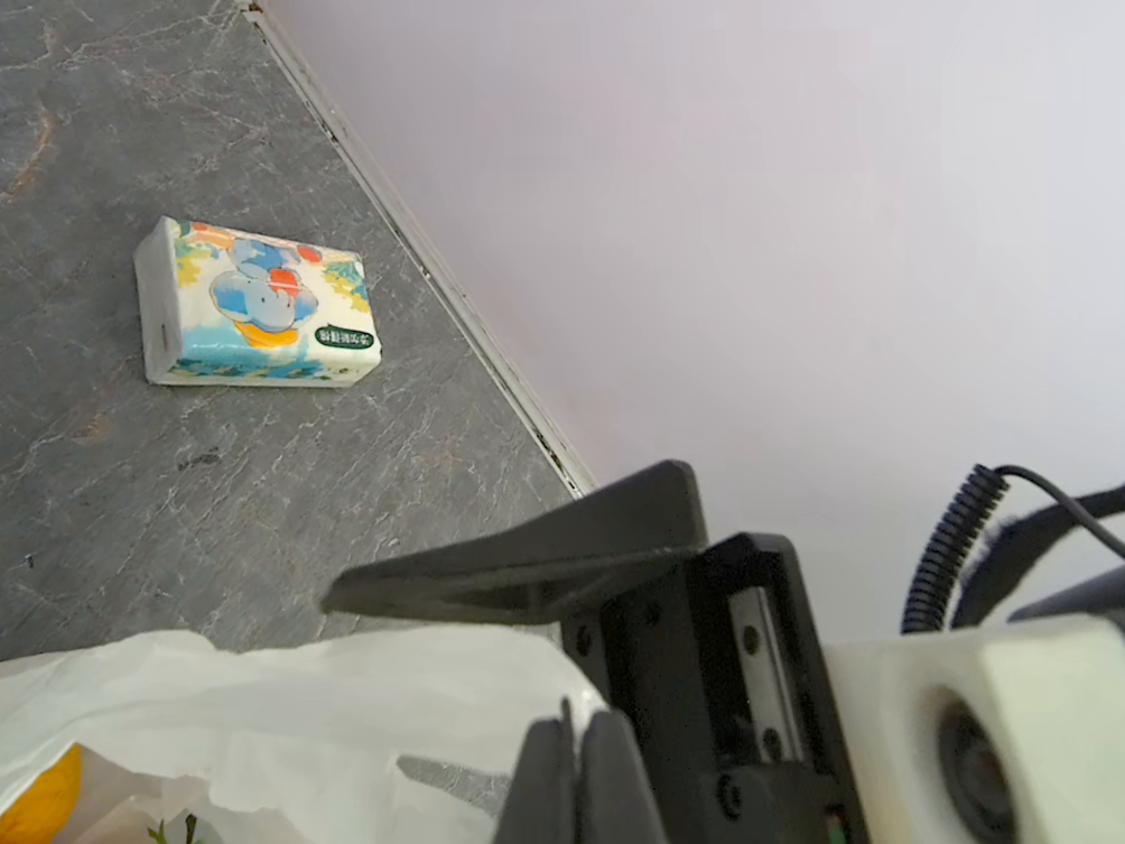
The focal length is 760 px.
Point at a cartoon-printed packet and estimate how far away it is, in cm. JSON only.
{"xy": [259, 312], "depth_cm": 48.1}
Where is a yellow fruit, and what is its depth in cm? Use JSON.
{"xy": [43, 816], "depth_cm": 32.4}
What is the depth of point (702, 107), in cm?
60.4
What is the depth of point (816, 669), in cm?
16.0
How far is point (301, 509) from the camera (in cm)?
50.9
